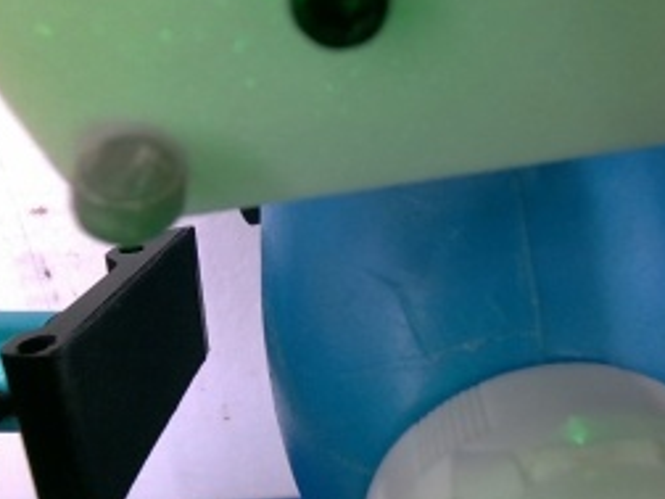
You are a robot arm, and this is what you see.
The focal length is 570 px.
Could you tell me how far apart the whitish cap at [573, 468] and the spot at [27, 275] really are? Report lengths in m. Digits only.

0.300

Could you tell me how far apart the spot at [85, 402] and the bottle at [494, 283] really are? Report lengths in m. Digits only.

0.053

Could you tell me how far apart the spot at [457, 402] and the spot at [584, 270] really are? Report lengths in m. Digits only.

0.021

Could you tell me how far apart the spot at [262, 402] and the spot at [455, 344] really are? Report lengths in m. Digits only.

0.261

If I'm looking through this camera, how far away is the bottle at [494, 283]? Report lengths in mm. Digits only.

65

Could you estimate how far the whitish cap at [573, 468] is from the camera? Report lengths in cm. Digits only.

5.1

